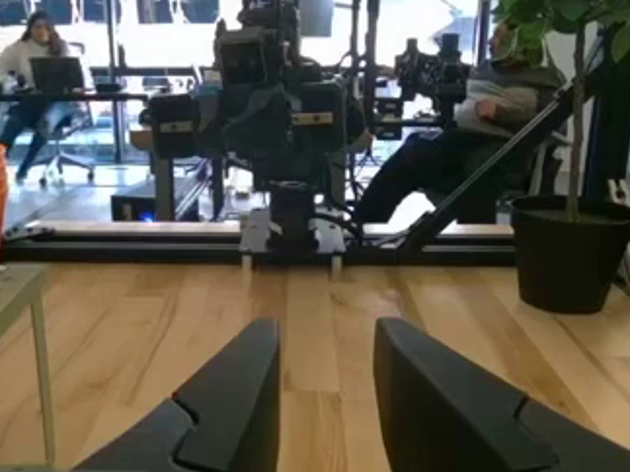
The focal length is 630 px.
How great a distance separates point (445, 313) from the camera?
25.50 inches

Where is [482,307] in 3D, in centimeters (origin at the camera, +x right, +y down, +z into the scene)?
(17.1, 7.3, 66.1)

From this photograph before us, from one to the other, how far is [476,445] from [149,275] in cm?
69.9

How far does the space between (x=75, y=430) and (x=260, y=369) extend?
0.40 m

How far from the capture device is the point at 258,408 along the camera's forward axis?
74 millimetres

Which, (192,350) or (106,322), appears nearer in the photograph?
(192,350)

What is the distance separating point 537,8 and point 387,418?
22.22 inches

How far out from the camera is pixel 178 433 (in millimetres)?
65

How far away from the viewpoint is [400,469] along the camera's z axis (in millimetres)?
92

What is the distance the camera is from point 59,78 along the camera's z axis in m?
3.99

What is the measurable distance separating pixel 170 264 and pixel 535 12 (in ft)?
1.59

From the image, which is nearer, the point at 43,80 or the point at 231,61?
the point at 231,61

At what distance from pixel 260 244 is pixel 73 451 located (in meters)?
0.40

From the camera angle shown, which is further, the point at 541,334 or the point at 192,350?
the point at 541,334

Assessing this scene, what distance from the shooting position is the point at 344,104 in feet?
1.92

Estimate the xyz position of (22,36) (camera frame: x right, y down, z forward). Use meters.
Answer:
(-1.925, -1.313, 4.018)

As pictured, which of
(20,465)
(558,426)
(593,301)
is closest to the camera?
(558,426)

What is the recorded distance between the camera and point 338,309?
647 mm

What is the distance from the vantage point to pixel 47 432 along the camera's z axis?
0.38 m

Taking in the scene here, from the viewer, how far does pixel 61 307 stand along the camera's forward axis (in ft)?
2.09

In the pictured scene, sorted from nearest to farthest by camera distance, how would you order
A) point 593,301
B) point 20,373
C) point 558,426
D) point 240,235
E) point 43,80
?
point 558,426 < point 20,373 < point 593,301 < point 240,235 < point 43,80

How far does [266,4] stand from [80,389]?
1.346 ft

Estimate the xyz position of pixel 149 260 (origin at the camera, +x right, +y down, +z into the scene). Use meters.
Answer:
(-0.209, 0.031, 0.780)
